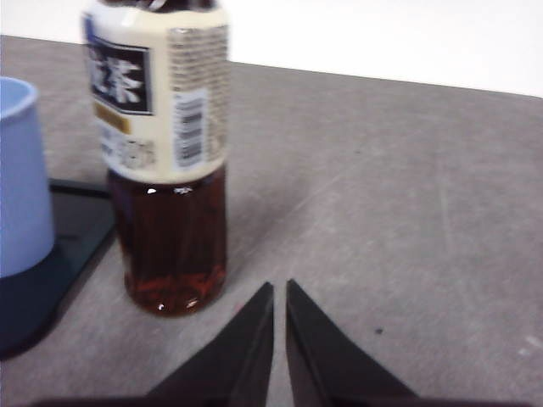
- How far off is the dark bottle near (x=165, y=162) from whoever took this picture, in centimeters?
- approx. 17.6cm
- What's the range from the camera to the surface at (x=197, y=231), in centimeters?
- approx. 21.0cm
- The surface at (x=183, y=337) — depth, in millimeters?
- approx. 228mm
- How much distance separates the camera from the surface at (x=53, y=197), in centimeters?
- approx. 31.9cm
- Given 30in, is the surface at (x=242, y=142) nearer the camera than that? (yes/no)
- yes
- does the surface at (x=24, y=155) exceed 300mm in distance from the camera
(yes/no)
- no
